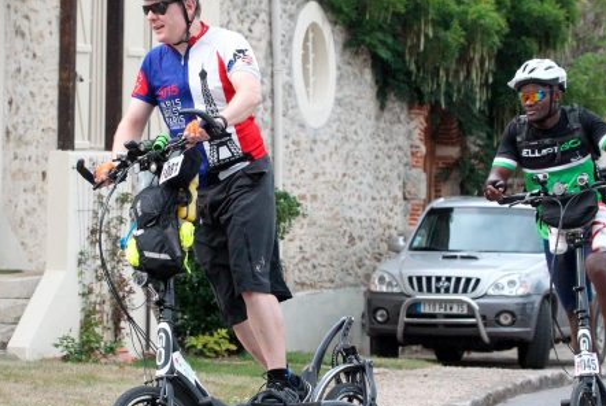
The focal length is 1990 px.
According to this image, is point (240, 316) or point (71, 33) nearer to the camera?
point (240, 316)

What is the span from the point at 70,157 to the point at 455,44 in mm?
8713

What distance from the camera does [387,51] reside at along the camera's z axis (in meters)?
23.8

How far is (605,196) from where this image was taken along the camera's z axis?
32.0 feet

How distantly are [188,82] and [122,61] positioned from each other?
8.78 m

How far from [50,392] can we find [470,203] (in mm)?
10516

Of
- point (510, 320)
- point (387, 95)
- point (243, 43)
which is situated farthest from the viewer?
point (387, 95)

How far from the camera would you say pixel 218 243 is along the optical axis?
8.30m

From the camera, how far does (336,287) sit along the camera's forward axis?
23410mm

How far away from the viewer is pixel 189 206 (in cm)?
790

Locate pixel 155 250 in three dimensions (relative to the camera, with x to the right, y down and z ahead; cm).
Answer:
(-57, 18, 767)

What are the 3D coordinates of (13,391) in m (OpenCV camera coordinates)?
(-1.69, 1.10, 11.51)

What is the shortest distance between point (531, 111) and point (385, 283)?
429 inches

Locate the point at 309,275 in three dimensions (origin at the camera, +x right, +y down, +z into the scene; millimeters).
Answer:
(70, 816, 22556)

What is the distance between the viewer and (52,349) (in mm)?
15509

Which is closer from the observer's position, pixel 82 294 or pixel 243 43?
pixel 243 43

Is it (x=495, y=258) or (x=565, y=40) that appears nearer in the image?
(x=495, y=258)

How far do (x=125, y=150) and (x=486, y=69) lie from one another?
1718 cm

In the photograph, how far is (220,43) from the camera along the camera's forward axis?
8.25 m

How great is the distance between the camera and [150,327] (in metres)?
17.0

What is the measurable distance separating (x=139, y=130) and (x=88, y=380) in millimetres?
4686

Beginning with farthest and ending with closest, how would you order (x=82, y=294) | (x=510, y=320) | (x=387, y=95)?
(x=387, y=95) → (x=510, y=320) → (x=82, y=294)

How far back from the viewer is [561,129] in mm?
9881
